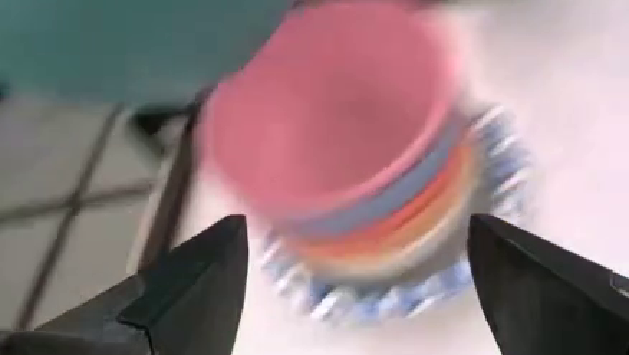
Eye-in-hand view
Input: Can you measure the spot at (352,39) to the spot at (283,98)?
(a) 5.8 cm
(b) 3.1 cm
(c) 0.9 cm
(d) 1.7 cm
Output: (a)
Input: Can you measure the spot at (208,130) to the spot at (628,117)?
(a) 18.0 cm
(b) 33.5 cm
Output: (b)
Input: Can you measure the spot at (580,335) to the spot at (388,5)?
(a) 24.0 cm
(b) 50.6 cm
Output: (a)
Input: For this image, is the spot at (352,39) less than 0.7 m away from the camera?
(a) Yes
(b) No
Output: (a)
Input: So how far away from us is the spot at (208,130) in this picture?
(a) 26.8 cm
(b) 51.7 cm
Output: (a)
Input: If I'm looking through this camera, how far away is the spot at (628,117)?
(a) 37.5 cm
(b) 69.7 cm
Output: (a)
